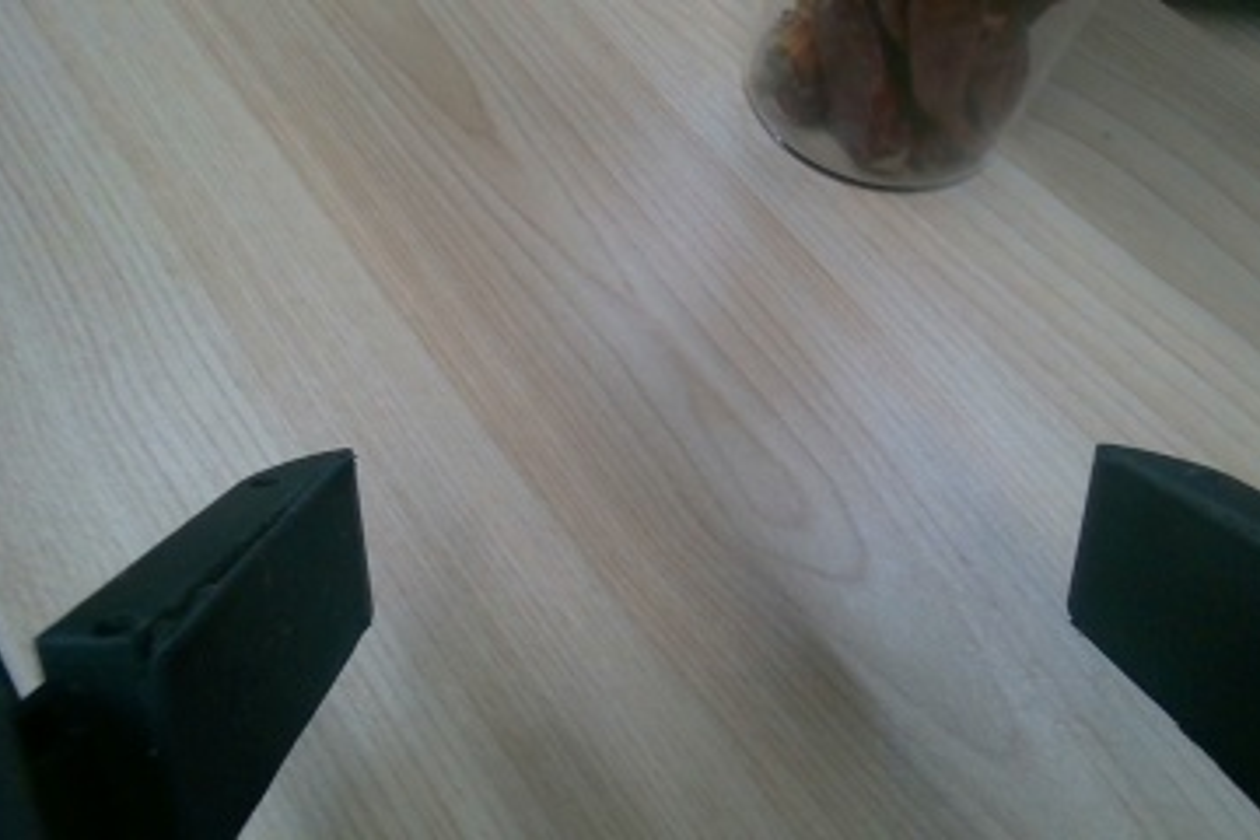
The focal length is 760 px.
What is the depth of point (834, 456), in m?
0.142
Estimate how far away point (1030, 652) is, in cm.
13.0
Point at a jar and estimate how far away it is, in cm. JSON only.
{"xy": [890, 82], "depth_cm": 14.5}
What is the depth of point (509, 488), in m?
0.136
